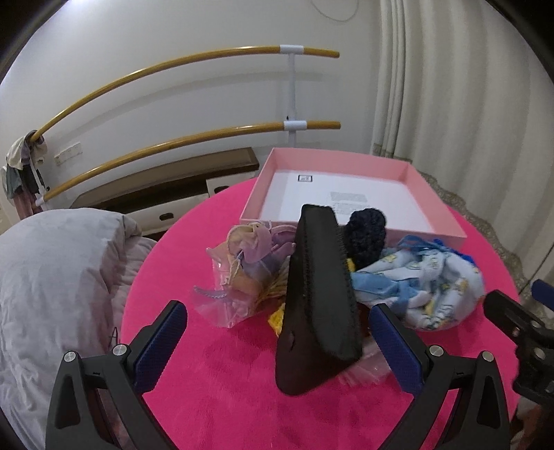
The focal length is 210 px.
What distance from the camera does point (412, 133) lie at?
1.171 metres

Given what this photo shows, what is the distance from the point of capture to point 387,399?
0.500 ft

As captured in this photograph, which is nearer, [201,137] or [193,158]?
[201,137]

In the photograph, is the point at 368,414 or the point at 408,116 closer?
the point at 368,414

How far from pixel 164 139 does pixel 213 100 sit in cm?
44.7

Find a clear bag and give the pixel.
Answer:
(242, 273)

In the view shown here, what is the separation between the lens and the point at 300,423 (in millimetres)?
145

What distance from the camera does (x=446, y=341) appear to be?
18.8 cm

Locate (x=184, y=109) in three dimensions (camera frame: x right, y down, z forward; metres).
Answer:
(-0.656, -0.904, 1.206)

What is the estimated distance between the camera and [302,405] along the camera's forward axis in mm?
161

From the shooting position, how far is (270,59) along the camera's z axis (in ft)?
3.635

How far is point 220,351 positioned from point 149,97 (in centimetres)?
161.1

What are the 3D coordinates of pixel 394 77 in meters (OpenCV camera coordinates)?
(0.802, -1.132, 1.034)

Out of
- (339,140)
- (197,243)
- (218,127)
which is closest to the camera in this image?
(197,243)

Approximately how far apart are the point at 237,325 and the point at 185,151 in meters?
1.546

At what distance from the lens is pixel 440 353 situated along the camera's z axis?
0.061 metres

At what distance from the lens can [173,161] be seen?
4.708ft

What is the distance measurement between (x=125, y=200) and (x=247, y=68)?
121.7cm
